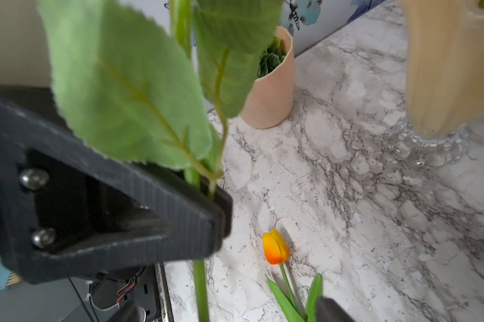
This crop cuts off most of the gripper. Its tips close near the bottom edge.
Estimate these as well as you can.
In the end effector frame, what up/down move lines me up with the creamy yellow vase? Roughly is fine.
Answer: up: 9 centimetres
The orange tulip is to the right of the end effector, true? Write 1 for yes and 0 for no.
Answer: 1
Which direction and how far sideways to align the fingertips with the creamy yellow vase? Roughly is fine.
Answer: right: 19 centimetres
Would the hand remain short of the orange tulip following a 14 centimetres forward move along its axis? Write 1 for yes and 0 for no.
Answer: 1
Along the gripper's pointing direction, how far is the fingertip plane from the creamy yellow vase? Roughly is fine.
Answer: 14 centimetres
